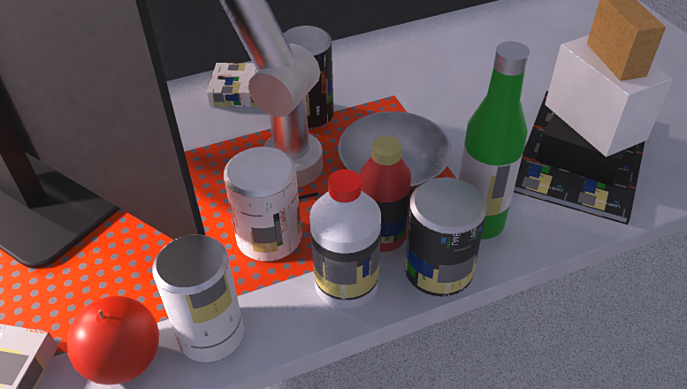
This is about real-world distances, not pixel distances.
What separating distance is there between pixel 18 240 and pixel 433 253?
0.465m

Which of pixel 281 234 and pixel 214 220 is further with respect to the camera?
pixel 214 220

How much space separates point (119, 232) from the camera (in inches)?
29.82

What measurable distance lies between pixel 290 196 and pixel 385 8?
714mm

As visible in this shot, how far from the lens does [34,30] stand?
1.779 ft

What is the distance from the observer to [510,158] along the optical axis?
2.152 ft

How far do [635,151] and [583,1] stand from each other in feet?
1.260

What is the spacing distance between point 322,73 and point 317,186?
0.141 metres

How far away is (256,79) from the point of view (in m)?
0.702

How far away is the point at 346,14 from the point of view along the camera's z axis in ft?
4.086

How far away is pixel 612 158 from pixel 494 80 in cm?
23.1

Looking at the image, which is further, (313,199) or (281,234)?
(313,199)

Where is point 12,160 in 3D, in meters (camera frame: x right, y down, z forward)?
(-0.366, -0.038, 0.725)

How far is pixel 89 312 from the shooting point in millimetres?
595

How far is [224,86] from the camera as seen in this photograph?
907 millimetres

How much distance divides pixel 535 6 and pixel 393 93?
33.6 cm

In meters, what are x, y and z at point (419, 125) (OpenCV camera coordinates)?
(0.097, -0.088, 0.840)

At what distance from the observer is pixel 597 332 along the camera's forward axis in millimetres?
1525

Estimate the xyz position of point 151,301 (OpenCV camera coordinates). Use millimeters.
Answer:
(-202, 113, 690)

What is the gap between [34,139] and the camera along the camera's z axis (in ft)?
2.282
